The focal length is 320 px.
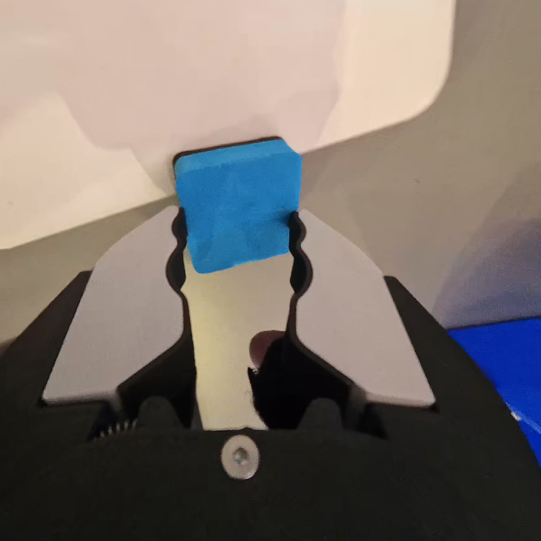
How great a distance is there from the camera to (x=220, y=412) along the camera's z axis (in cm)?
25.1

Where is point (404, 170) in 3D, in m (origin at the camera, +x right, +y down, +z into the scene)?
(0.068, -0.054, 0.169)

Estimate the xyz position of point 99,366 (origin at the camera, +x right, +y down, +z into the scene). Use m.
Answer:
(-0.036, 0.019, 0.066)

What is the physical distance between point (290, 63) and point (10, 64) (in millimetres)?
103

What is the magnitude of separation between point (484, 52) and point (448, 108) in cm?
2.5

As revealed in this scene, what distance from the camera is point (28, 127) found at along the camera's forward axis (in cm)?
10.9

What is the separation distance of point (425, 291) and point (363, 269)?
0.153 m

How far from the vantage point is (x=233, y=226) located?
131mm

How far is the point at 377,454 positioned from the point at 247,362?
0.176m

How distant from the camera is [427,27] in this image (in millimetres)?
129

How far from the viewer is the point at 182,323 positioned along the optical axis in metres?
0.077

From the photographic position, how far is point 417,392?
7.0 centimetres

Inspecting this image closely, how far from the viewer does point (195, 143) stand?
0.131 meters

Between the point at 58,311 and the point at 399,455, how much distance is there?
0.077 metres

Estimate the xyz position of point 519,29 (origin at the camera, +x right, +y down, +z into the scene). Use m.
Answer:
(0.108, -0.107, 0.141)

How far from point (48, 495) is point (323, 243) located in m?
0.088

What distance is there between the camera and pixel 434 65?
140mm

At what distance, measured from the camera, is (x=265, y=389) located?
0.110 metres
